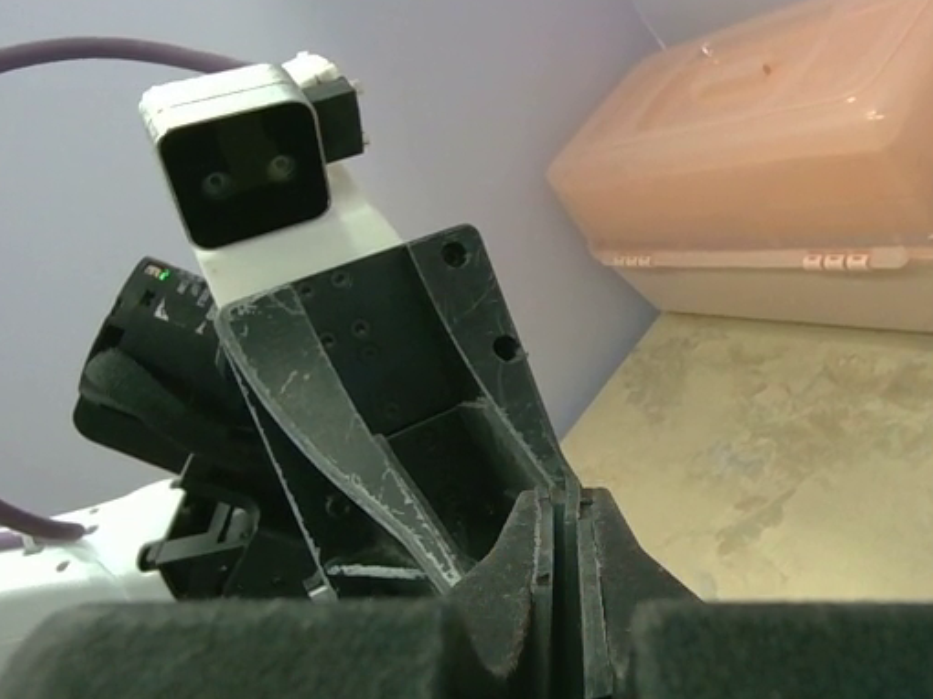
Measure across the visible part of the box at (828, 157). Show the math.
True size ≈ 27.7 cm
Opposite edges: (780, 12), (886, 327)
Size in pixels = √((886 - 780)² + (327 - 12)²) = 332 px
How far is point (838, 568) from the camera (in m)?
0.532
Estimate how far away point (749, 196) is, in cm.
59.6
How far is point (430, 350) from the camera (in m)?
0.221
